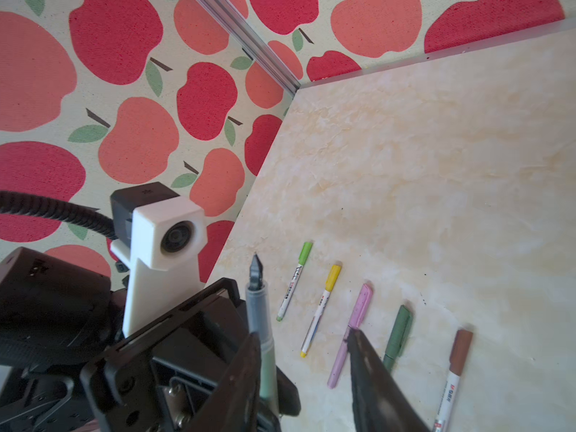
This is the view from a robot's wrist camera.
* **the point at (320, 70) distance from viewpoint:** 24.9 in
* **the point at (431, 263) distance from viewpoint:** 11.6 in
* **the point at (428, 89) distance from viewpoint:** 14.9 in
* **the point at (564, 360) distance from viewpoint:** 7.7 in
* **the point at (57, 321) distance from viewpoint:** 6.9 in
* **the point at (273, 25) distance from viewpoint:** 22.7 in
